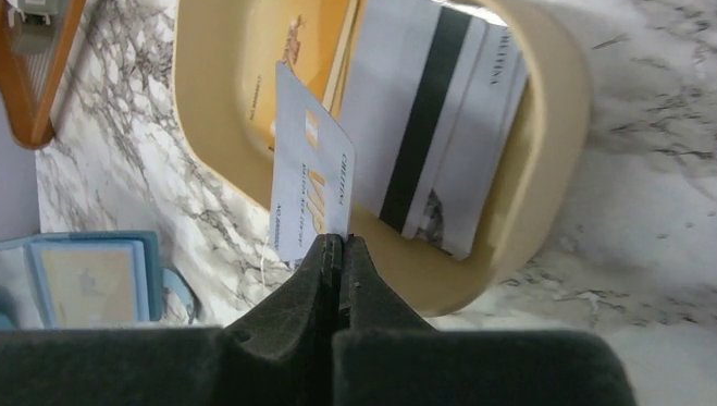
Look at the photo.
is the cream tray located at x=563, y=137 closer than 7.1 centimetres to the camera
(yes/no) no
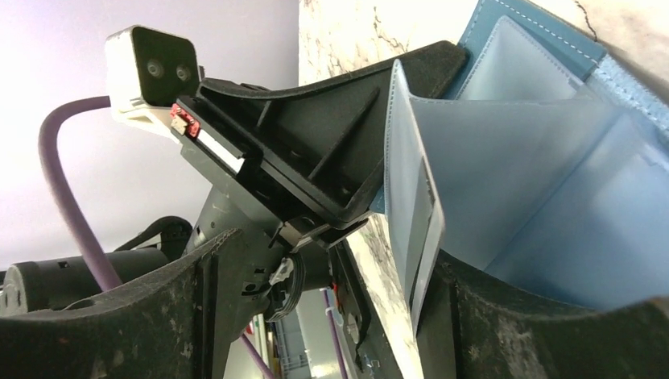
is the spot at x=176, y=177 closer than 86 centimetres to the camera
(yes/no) yes
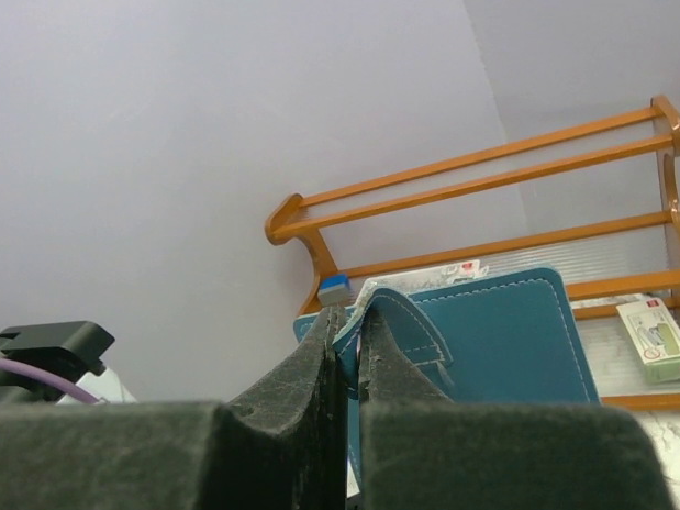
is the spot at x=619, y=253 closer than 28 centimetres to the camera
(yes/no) no
